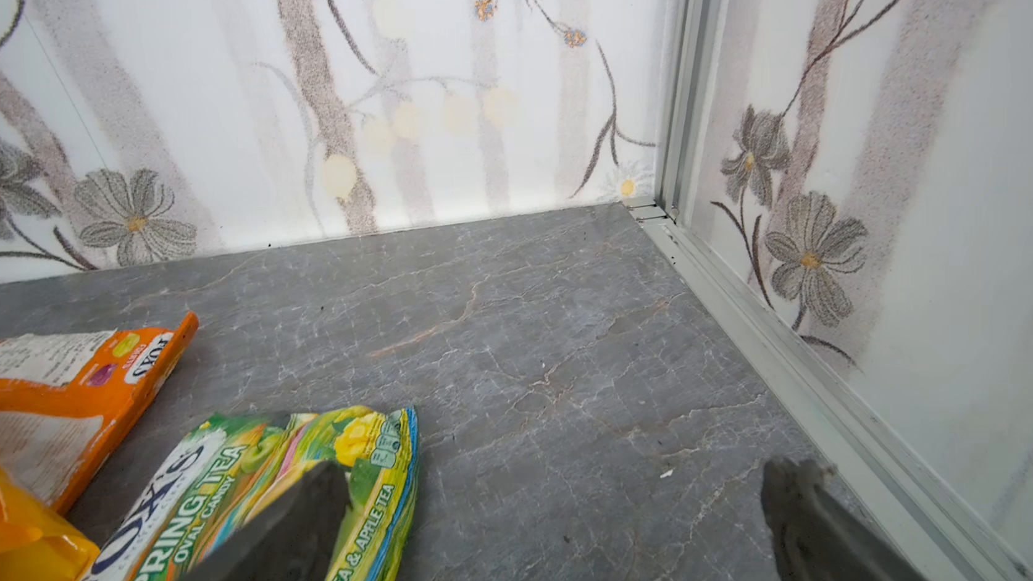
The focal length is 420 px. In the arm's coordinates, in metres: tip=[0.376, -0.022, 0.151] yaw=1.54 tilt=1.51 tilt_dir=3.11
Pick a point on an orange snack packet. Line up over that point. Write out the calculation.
Orange snack packet: at (50, 397)
Where the gripper would land: below the picture
Offset right in the picture ≈ -0.308 m
Offset up in the picture ≈ 0.126 m
Picture right, in the arm's axes = (cos(yaw), sin(yaw)) = (cos(1.54), sin(1.54)) = (0.031, 1.000)
Picture up, in the arm's axes = (-sin(yaw), cos(yaw)) = (-1.000, 0.031)
Move = offset right × picture right + offset up × picture up = -0.308 × (0.031, 1.000) + 0.126 × (-1.000, 0.031) = (-0.136, -0.304) m
Target = tip + move = (0.376, -0.022) + (-0.136, -0.304) = (0.240, -0.326) m
Length of the move = √((-0.136)² + (-0.304)²) = 0.333 m
Lined up before the move (within 0.02 m)? 0.333 ≥ 0.02, so no
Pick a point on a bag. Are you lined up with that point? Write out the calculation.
Bag: at (239, 459)
Where the gripper would land: below the picture
Offset right in the picture ≈ -0.159 m
Offset up in the picture ≈ 0.078 m
Picture right, in the arm's axes = (cos(yaw), sin(yaw)) = (cos(1.54), sin(1.54)) = (0.031, 1.000)
Picture up, in the arm's axes = (-sin(yaw), cos(yaw)) = (-1.000, 0.031)
Move = offset right × picture right + offset up × picture up = -0.159 × (0.031, 1.000) + 0.078 × (-1.000, 0.031) = (-0.083, -0.157) m
Target = tip + move = (0.376, -0.022) + (-0.083, -0.157) = (0.293, -0.179) m
Length of the move = √((-0.083)² + (-0.157)²) = 0.178 m
Lined up (within 0.02 m)? 0.178 ≥ 0.02, so no
